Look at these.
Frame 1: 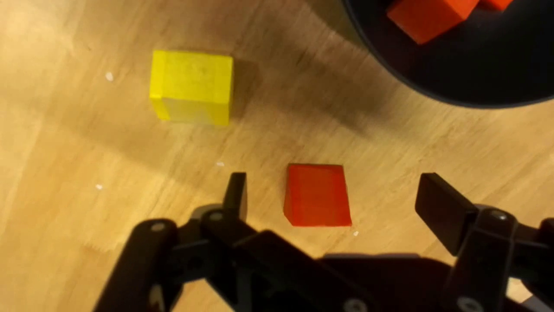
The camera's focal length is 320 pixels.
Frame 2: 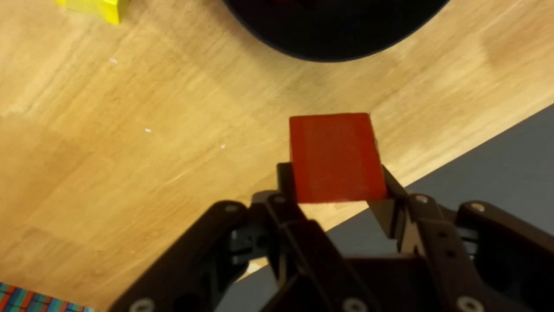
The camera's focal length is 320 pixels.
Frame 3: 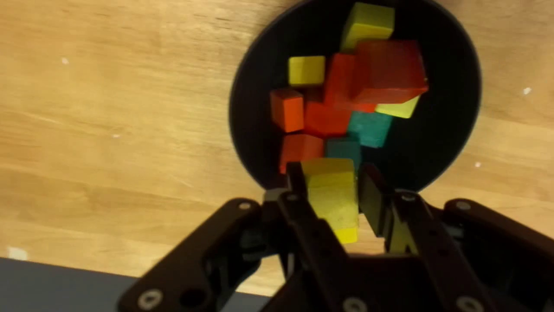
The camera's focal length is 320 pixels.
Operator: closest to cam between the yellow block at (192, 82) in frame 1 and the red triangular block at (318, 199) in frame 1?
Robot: the yellow block
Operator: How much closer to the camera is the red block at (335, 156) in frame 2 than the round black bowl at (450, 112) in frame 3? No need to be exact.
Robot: 9 centimeters
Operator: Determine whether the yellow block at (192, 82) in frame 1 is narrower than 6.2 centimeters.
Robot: yes
